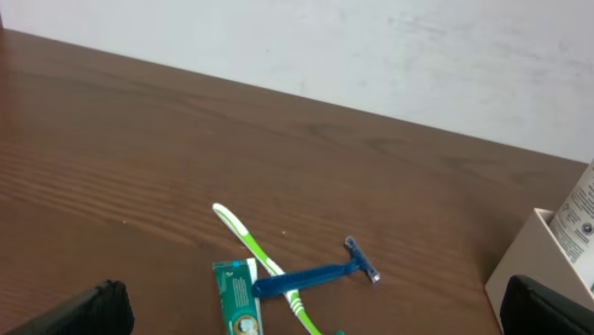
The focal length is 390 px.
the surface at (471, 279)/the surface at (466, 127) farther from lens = the surface at (466, 127)
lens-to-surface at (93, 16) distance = 24 inches
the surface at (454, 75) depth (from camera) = 22 inches
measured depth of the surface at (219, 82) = 25 inches
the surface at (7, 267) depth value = 11 inches
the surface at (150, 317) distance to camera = 11 inches
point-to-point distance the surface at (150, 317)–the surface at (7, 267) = 4 inches
